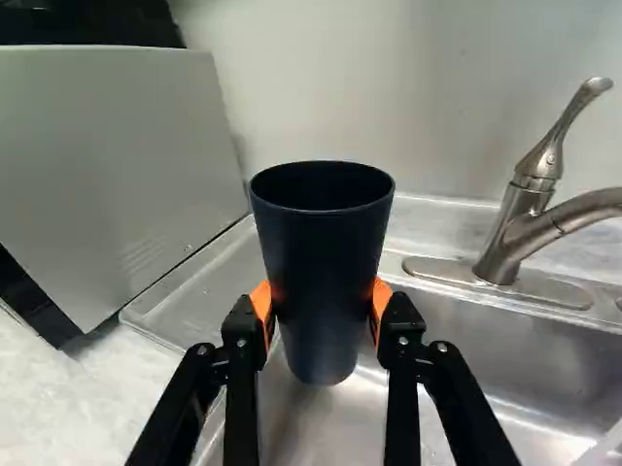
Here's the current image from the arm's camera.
Question: Find the real distance, not the image one, between the spot at column 208, row 180 and the tray at column 209, row 281. Report lengths in inches.
Answer: About 6.9 inches

Question: Who is nearer to the camera, the tray at column 209, row 281 or the spot at column 92, row 131?
Answer: The spot at column 92, row 131

Question: Estimate the distance from the camera to the sink at column 525, row 355. Report lengths in inches.
Answer: About 13.6 inches

Question: Compute the depth of the spot at column 423, row 80 in camera coordinates. Report lengths in inches.
Answer: About 13.7 inches

Question: Give me the range from the camera to the spot at column 474, row 429. Report lengths in inches.
Answer: About 3.3 inches

Question: Which has more distance from the camera: the spot at column 172, row 102 or the spot at column 208, row 180?
Answer: The spot at column 208, row 180

Question: Give me the depth of the spot at column 234, row 387. Report lengths in inches.
Answer: About 4.0 inches

Question: Camera-to-spot at column 303, row 340 range (inches)?
Answer: About 5.4 inches

